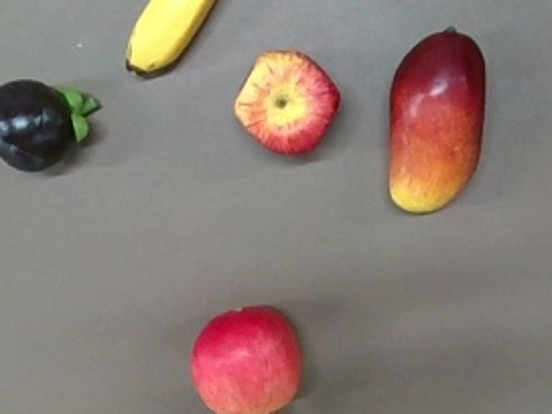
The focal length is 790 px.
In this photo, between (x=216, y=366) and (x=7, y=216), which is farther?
(x=7, y=216)

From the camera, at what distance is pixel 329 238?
0.573 meters

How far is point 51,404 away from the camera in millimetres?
613

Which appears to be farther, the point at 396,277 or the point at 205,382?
the point at 396,277

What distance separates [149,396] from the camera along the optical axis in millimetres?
605

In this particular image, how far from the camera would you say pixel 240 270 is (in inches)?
22.94

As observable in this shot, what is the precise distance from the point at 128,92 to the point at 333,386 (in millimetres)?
264

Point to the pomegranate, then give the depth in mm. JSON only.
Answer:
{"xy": [248, 362], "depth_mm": 530}

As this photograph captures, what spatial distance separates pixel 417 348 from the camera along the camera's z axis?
582 millimetres

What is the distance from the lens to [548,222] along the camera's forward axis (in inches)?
21.97

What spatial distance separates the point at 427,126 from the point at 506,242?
12.1 centimetres

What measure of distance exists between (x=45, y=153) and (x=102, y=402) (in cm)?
20.1

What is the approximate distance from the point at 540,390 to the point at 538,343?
0.122 feet

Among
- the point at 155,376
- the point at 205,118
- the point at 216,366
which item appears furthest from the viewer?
the point at 155,376

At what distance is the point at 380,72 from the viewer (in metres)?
0.550

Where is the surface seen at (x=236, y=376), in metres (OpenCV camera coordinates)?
(-0.026, 0.114, 0.530)

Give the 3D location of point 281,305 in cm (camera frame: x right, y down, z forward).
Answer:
(0.4, 7.3, 58.4)

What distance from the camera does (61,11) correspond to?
0.561 m
